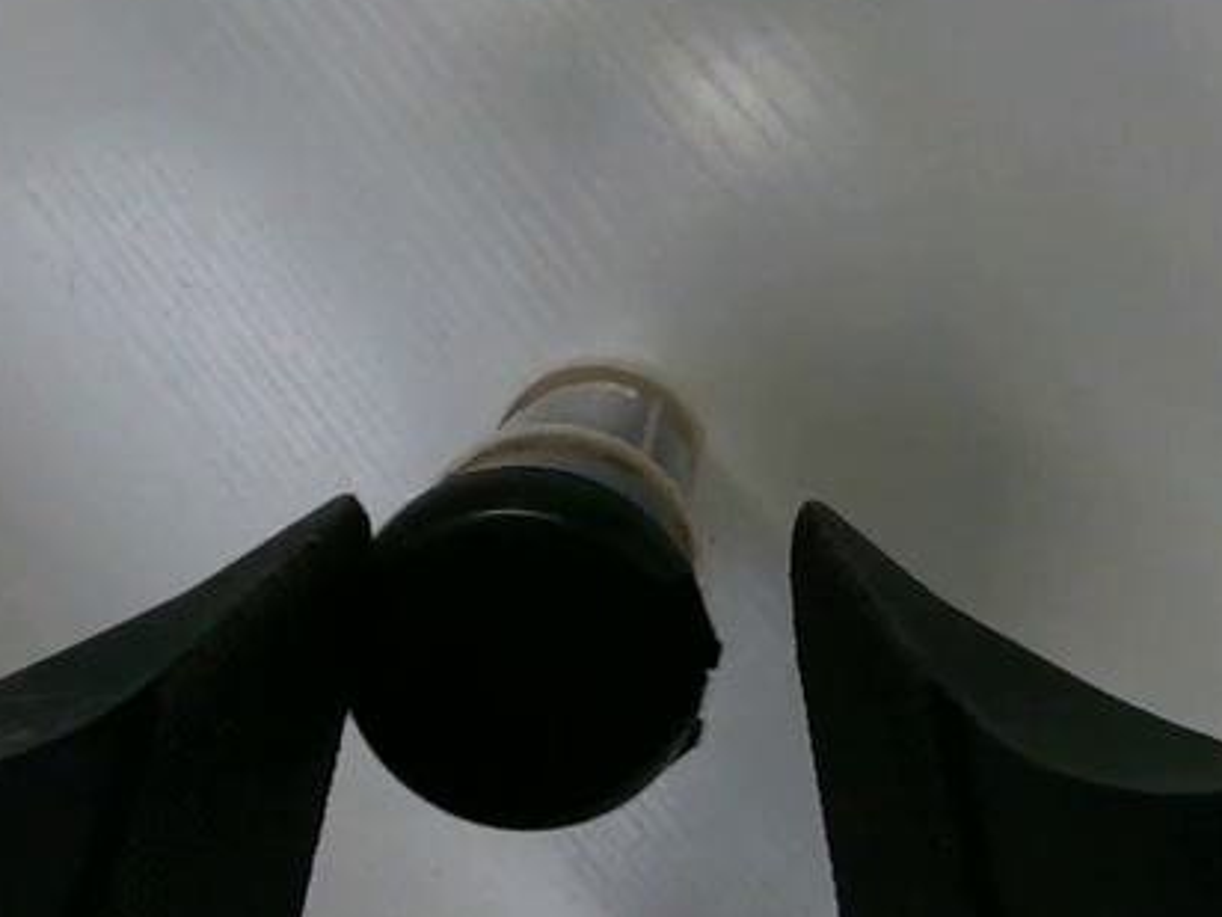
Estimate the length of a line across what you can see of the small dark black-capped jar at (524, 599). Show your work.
Real span ≈ 3.5 cm
Opposite edges: (368, 614), (696, 583)
Span in the image = sqrt((696 - 368)^2 + (614 - 583)^2) = 329 px
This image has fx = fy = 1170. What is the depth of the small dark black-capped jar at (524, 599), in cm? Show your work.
Depth = focal length * real span / span in the image = 1170 * 3.5 / 329 = 12.4 cm
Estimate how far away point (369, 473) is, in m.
0.233
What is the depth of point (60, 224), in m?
0.233
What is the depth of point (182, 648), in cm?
9.3
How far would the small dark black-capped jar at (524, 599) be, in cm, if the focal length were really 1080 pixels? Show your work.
Depth = focal length * real span / span in the image = 1080 * 3.5 / 329 = 11.5 cm
